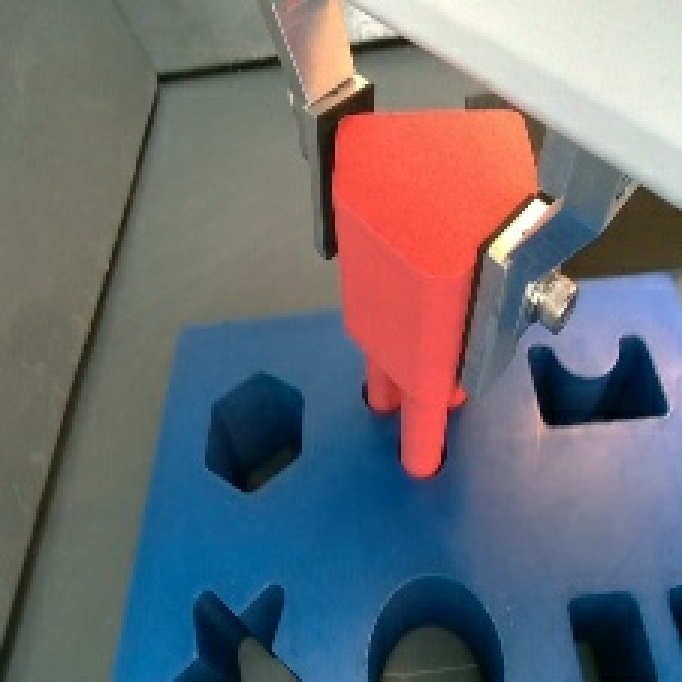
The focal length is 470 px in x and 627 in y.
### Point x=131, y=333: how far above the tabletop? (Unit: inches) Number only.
0

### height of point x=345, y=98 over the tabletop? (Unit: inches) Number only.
5

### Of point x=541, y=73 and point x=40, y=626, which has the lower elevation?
point x=40, y=626

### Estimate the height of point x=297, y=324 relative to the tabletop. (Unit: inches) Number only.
2

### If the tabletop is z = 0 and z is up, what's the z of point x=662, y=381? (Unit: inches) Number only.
2

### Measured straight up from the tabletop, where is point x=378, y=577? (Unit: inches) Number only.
2

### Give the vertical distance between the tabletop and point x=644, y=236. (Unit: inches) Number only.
1

